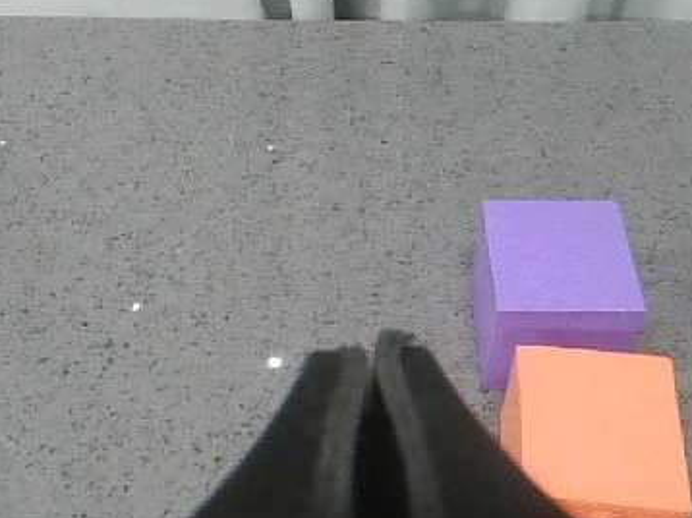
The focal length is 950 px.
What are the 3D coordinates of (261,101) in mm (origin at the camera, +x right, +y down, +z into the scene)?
(-49, -93, 553)

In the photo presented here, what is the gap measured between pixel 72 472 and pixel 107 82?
251mm

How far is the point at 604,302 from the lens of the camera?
38.6 cm

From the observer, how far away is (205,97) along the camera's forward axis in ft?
1.82

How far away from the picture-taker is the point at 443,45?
23.05 inches

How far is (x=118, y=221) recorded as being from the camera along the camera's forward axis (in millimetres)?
496

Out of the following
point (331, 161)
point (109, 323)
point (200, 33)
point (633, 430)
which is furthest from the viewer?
point (200, 33)

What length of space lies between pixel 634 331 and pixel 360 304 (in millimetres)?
132

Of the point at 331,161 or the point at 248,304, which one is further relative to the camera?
the point at 331,161

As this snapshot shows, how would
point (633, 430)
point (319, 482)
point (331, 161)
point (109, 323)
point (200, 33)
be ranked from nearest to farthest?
point (319, 482) → point (633, 430) → point (109, 323) → point (331, 161) → point (200, 33)

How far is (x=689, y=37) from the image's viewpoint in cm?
58.8

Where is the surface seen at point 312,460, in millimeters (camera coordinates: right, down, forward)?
(-3, 19, 90)

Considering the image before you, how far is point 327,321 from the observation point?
0.46 metres

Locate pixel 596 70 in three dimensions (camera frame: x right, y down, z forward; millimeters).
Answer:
(152, -115, 568)

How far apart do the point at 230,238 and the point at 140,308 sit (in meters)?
0.06

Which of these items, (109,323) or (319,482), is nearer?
(319,482)

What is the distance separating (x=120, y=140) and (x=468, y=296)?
21.7 cm

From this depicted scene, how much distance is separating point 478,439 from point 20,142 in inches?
19.19

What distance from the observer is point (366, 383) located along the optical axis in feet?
0.37

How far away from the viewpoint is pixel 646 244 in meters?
0.48

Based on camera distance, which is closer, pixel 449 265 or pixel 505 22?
pixel 449 265

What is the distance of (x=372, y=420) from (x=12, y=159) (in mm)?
459

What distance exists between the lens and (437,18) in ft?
2.05
